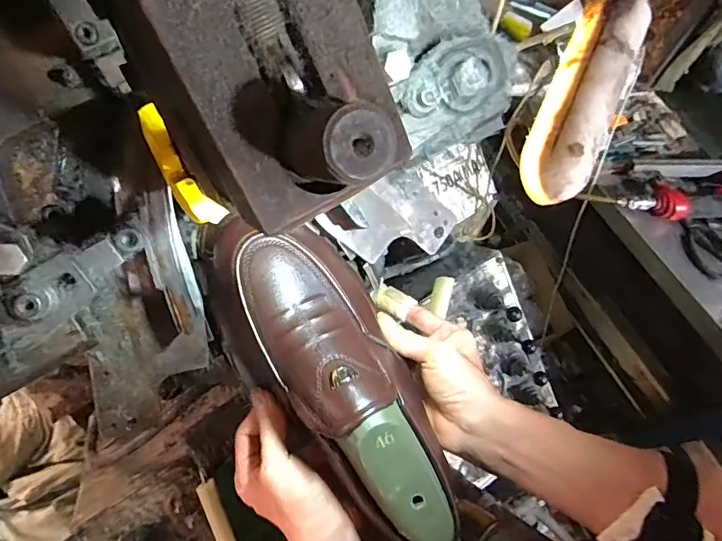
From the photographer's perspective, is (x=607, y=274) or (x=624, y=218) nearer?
(x=624, y=218)

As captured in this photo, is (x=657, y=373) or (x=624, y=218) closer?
(x=624, y=218)

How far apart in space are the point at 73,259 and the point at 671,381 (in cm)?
138.1

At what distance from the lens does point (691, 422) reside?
48.61 inches

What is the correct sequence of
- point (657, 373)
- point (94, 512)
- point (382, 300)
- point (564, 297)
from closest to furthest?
point (382, 300) < point (94, 512) < point (657, 373) < point (564, 297)

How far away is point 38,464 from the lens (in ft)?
3.926

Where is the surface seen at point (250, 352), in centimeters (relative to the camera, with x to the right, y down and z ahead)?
(-8.6, 6.4, 38.8)

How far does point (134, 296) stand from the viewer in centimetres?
36.6

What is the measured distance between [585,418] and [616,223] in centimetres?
84.7

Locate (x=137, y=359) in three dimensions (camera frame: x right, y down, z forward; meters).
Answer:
(-0.169, 0.067, 0.376)

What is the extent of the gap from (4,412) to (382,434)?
1.195 m

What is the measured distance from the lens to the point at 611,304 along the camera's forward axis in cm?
131.7

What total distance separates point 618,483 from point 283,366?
0.267m

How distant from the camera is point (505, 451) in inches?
15.30

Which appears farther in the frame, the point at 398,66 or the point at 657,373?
the point at 657,373

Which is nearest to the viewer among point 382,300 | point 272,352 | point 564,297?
point 272,352

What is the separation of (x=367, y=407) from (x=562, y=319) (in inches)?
42.59

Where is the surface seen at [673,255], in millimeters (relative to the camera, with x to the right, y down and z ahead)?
(507, -24, 808)

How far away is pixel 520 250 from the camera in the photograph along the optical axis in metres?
1.378

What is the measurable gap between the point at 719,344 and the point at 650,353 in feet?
1.781

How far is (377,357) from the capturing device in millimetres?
376

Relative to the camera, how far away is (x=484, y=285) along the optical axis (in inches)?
30.33

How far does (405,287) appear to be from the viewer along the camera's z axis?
2.666 feet
